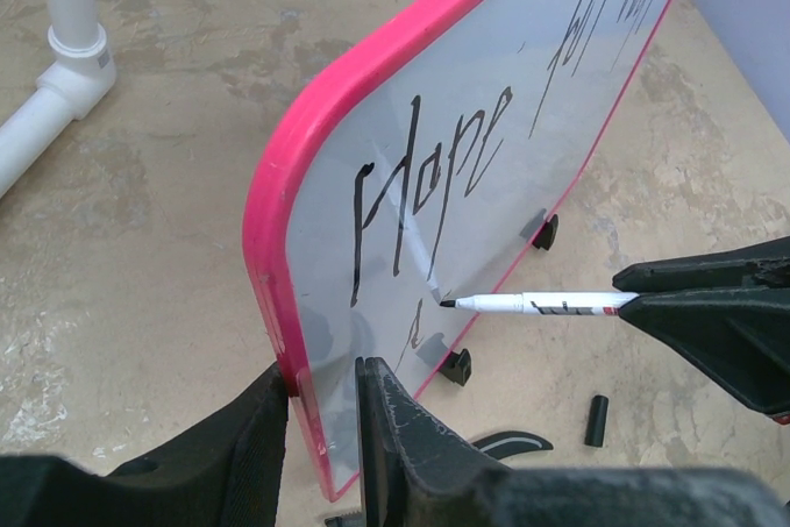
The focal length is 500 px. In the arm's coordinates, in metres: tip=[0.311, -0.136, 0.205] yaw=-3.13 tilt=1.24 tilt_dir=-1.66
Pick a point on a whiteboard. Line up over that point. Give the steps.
Whiteboard: pixel (433, 144)
Where the gripper would land: (329, 365)
Offset right in the picture ~ 0.011 m
Offset up in the picture ~ 0.043 m
Picture right, in the arm's axes = (cos(yaw), sin(yaw)) = (cos(-3.13), sin(-3.13)) = (-1.000, -0.012)
Picture up, in the arm's axes = (-sin(yaw), cos(yaw)) = (0.012, -1.000)
Move = offset right * picture right + offset up * picture up = 0.011 * (-1.000, -0.012) + 0.043 * (0.012, -1.000) = (-0.010, -0.043) m
New position = tip + move = (0.311, -0.136) + (-0.010, -0.043) = (0.301, -0.179) m
Length of the move = sqrt((-0.010)**2 + (-0.043)**2) = 0.044 m
Already lined up (within 0.02 m)? 0.044 >= 0.02, so no
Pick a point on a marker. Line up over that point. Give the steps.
Marker: pixel (525, 303)
Where the gripper would land: (329, 365)
Offset right in the picture ~ 0.095 m
Offset up in the picture ~ 0.041 m
Picture right, in the arm's axes = (cos(yaw), sin(yaw)) = (cos(-3.13), sin(-3.13)) = (-1.000, -0.012)
Picture up, in the arm's axes = (-sin(yaw), cos(yaw)) = (0.012, -1.000)
Move = offset right * picture right + offset up * picture up = 0.095 * (-1.000, -0.012) + 0.041 * (0.012, -1.000) = (-0.095, -0.042) m
New position = tip + move = (0.311, -0.136) + (-0.095, -0.042) = (0.216, -0.178) m
Length of the move = sqrt((-0.095)**2 + (-0.042)**2) = 0.104 m
Already lined up (within 0.02 m)? 0.104 >= 0.02, so no
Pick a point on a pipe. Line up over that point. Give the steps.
Pipe: pixel (76, 80)
Where the gripper would land: (329, 365)
Offset right in the picture ~ -0.140 m
Offset up in the picture ~ 0.210 m
Picture right, in the arm's axes = (cos(yaw), sin(yaw)) = (cos(-3.13), sin(-3.13)) = (-1.000, -0.012)
Picture up, in the arm's axes = (-sin(yaw), cos(yaw)) = (0.012, -1.000)
Move = offset right * picture right + offset up * picture up = -0.140 * (-1.000, -0.012) + 0.210 * (0.012, -1.000) = (0.143, -0.208) m
New position = tip + move = (0.311, -0.136) + (0.143, -0.208) = (0.454, -0.344) m
Length of the move = sqrt(0.143**2 + (-0.208)**2) = 0.252 m
Already lined up (within 0.02 m)? 0.252 >= 0.02, so no
